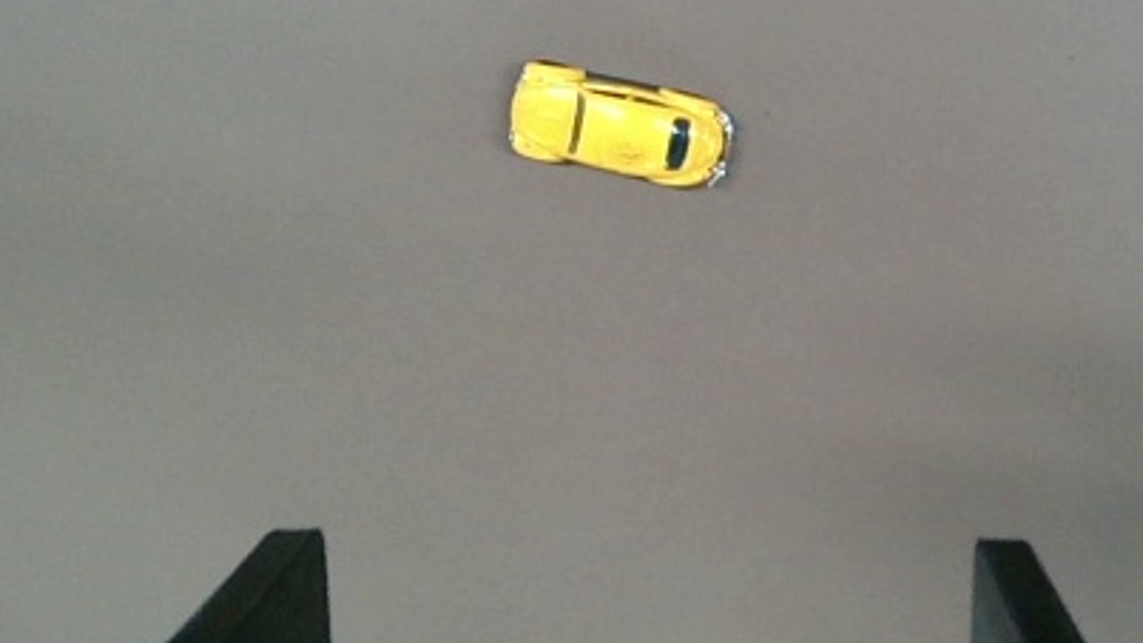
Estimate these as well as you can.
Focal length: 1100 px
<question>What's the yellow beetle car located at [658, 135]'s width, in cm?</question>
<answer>4.3</answer>
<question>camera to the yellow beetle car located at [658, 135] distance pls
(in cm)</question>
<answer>52.7</answer>
